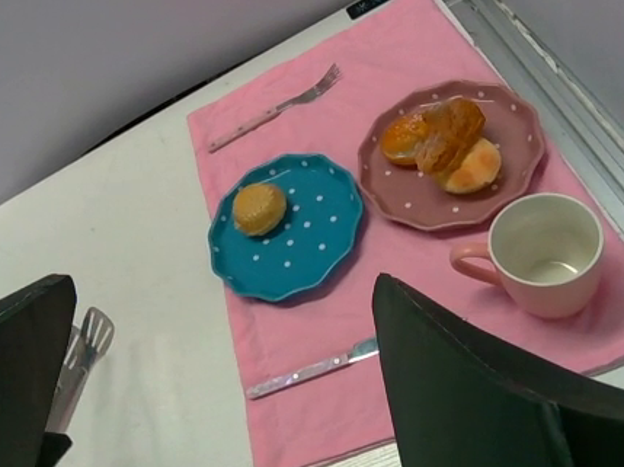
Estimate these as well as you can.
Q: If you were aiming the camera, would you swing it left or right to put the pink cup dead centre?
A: right
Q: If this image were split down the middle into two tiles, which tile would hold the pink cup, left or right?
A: right
